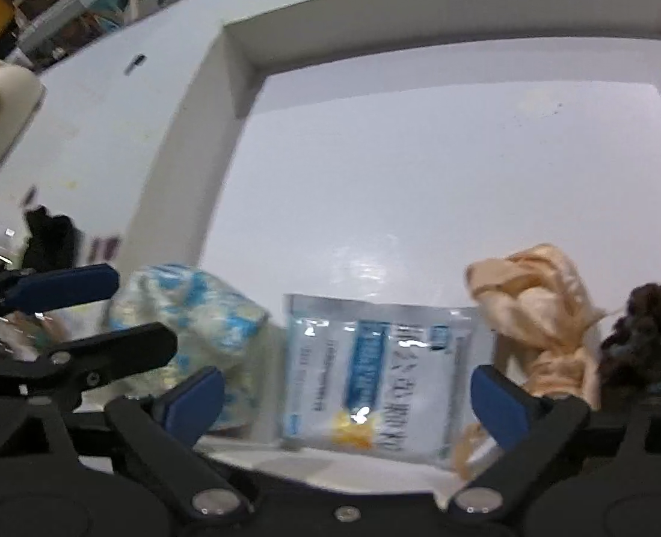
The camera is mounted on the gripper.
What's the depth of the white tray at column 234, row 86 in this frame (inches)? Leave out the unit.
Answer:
12.0
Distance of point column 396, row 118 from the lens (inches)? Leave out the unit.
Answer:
9.9
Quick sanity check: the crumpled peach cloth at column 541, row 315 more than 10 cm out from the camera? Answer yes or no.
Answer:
yes
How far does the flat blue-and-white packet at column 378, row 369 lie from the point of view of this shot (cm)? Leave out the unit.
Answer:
19.3
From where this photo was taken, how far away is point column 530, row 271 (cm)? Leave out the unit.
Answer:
15.3
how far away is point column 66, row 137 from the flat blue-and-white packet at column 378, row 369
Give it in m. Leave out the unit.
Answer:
0.462
